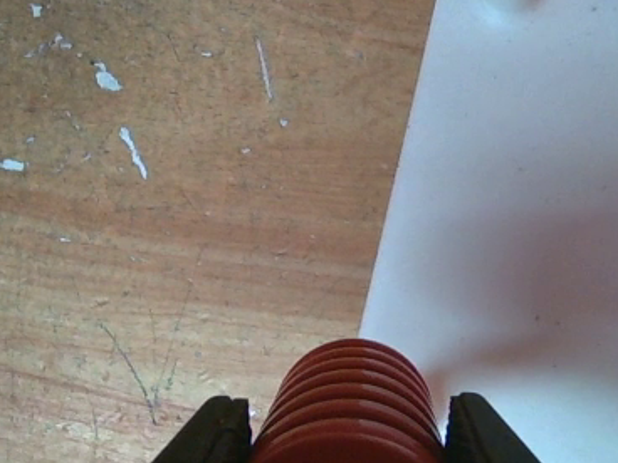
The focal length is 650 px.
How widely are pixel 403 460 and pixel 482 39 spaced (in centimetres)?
13.5

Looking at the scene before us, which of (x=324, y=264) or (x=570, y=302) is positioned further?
(x=324, y=264)

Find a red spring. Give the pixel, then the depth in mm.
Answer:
(346, 440), 80 mm

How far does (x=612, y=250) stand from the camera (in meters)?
0.172

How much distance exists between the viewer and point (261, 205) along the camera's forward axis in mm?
208

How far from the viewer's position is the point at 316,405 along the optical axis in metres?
0.091

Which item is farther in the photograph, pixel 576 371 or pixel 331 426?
pixel 576 371

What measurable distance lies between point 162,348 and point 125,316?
0.054 feet

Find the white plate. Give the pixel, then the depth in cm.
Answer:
(602, 257), 17.3 cm

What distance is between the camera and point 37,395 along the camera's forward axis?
0.223 metres

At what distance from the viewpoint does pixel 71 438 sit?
22.0 centimetres

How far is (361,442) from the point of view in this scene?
3.14 inches

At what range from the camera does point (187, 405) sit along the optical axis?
0.697 feet

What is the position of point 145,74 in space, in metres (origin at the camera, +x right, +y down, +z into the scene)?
(-0.054, -0.052, 0.217)

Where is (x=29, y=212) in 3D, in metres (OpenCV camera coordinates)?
(-0.094, -0.007, 0.225)

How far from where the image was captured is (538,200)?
17.7cm

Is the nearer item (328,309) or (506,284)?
(506,284)

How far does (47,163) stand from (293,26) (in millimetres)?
95

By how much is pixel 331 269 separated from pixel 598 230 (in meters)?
0.079
